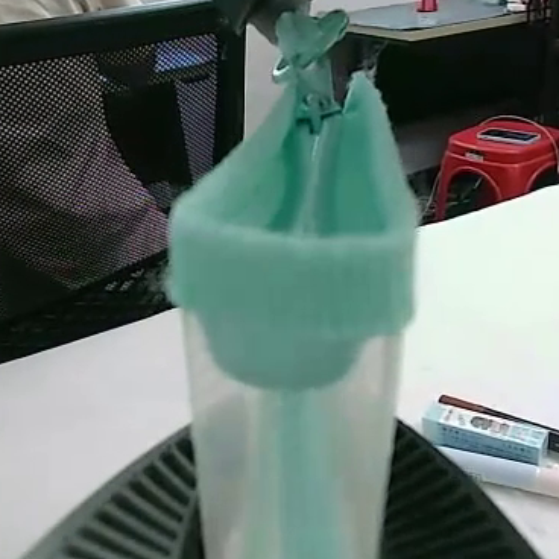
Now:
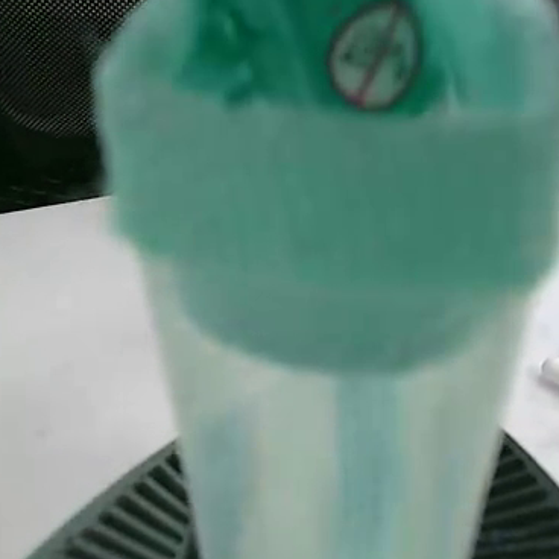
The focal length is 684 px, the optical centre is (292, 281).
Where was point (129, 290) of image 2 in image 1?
[5, 460]
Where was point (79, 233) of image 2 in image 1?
out of view
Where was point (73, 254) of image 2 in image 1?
out of view
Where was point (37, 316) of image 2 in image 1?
out of view
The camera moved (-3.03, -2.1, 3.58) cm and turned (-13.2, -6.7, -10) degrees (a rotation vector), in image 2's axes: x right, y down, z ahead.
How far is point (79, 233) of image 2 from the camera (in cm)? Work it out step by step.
Match in image 1: out of view, so can't triangulate
Estimated depth ≈ 38.7 cm
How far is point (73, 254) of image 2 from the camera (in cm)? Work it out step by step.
Match in image 1: out of view, so can't triangulate
Estimated depth ≈ 37.4 cm
